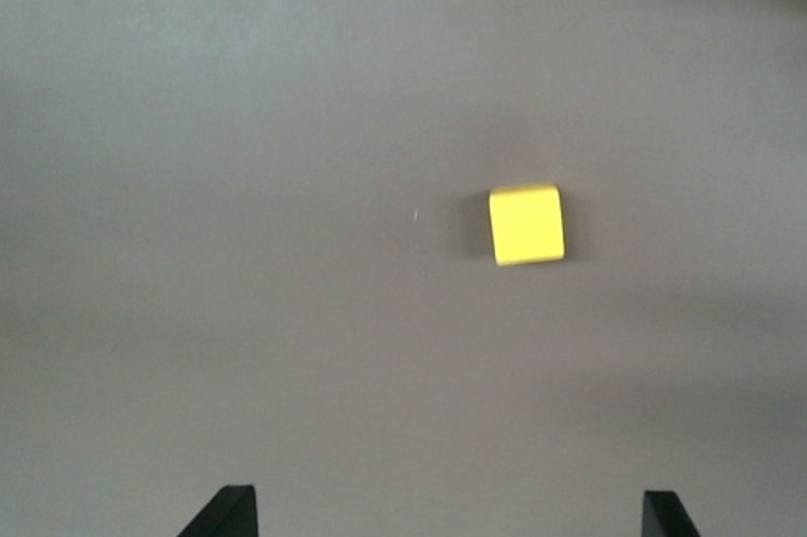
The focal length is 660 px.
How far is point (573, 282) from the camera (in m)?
0.523
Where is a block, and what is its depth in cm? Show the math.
Pixel: (528, 224)
Endpoints: (523, 187), (531, 263)
Apparent span = sqrt((531 - 523)^2 + (263 - 187)^2) = 76 px
True span ≈ 5.7 cm
Depth = focal length * true span / apparent span = 660 * 5.7 / 76 = 49.5 cm
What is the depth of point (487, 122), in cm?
49.7
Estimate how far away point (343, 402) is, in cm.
55.0
